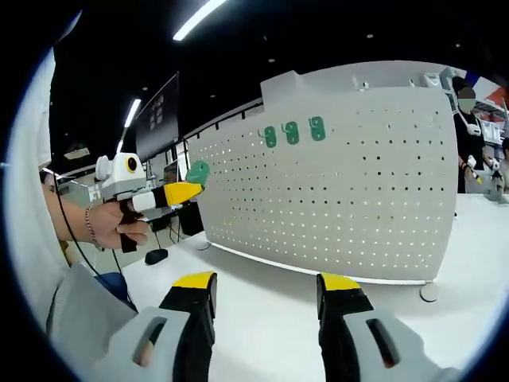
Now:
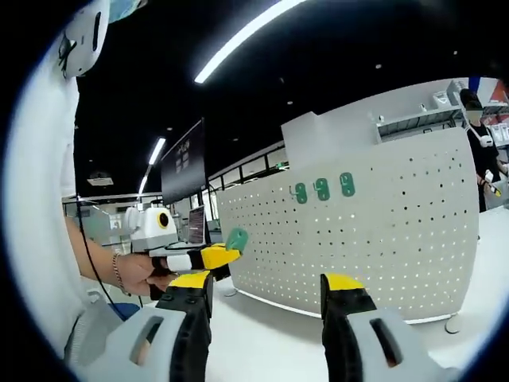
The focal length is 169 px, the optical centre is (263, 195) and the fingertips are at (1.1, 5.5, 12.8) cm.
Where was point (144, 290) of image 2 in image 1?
[115, 242]
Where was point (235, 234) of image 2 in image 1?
[197, 167]
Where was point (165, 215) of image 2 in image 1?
[134, 159]
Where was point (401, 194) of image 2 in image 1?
[374, 143]
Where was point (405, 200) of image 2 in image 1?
[378, 149]
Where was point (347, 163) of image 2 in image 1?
[319, 107]
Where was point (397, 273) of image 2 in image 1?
[368, 225]
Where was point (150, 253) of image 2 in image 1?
[118, 197]
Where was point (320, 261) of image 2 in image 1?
[289, 207]
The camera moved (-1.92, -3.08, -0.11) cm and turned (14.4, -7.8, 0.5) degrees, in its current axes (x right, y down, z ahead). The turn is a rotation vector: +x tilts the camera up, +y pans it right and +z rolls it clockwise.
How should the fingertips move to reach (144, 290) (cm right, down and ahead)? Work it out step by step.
Match in image 1: (115, 242)
Lens distortion: too large to triangulate
Depth ≈ 19.2 cm
Right of the camera ≈ -19.6 cm
Down from the camera ≈ 15.7 cm
Offset = (right, down, depth) - fingertips = (-19.6, 15.7, 19.2) - (1.1, 5.5, 12.8) = (-20.7, 10.2, 6.4) cm
Between the fingers? no
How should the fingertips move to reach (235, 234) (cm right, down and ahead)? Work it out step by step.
Match in image 1: (197, 167)
Lens distortion: too large to triangulate
Depth ≈ 21.3 cm
Right of the camera ≈ -3.6 cm
Down from the camera ≈ 5.1 cm
Offset = (right, down, depth) - fingertips = (-3.6, 5.1, 21.3) - (1.1, 5.5, 12.8) = (-4.7, -0.4, 8.5) cm
Between the fingers? no
